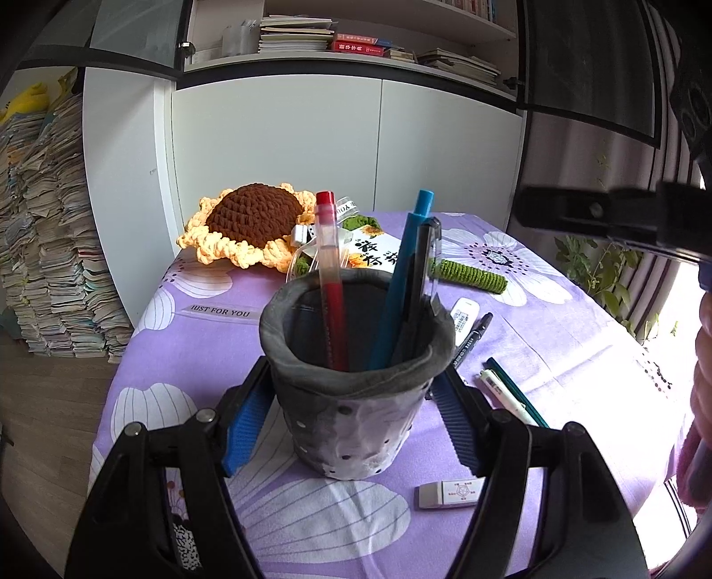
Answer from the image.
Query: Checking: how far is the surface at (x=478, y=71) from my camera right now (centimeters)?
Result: approximately 64.5 cm
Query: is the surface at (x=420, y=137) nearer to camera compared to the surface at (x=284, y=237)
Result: no
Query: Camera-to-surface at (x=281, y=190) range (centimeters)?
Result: approximately 34.1 cm
